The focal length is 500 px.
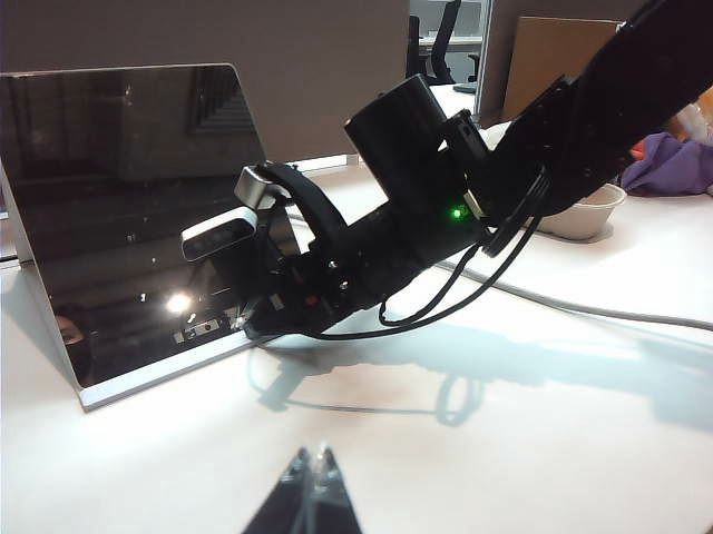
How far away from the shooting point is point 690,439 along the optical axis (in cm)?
32.4

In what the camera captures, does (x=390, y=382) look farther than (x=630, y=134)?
Yes

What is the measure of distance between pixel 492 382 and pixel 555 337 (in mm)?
88

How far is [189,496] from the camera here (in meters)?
0.277

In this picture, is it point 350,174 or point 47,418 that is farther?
point 350,174

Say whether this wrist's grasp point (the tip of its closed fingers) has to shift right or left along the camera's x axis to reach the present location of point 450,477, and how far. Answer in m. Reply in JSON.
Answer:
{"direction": "right", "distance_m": 0.058}

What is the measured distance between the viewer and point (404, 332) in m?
0.425

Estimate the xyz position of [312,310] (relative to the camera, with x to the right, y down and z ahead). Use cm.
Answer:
(-3.7, 3.0, 35.2)

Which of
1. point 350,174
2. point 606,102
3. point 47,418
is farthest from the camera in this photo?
point 350,174

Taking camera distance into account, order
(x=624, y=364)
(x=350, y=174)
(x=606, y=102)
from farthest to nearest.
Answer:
(x=350, y=174) > (x=624, y=364) > (x=606, y=102)

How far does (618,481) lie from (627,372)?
115 millimetres

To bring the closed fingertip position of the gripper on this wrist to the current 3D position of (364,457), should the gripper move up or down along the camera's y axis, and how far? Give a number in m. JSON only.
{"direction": "down", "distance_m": 0.076}

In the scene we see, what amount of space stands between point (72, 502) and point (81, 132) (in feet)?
0.819

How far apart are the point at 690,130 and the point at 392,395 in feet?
2.289

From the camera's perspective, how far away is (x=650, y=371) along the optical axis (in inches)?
15.24

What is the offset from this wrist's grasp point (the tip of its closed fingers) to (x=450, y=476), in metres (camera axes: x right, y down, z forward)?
(0.058, 0.083, 0.199)

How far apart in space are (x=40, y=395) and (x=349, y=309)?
0.217 m

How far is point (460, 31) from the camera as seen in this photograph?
8.280 ft

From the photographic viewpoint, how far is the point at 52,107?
1.181 ft

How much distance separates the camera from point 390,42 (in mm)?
812

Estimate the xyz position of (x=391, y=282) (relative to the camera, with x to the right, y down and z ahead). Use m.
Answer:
(0.018, 0.009, 0.345)

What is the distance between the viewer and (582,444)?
31.9cm

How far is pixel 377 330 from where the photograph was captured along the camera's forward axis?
407 millimetres

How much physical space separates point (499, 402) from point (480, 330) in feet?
0.289

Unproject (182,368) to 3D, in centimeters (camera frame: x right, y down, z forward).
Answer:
(-13.3, 7.3, 36.8)

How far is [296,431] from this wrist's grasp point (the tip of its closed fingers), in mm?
239

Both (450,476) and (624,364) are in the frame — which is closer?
(450,476)
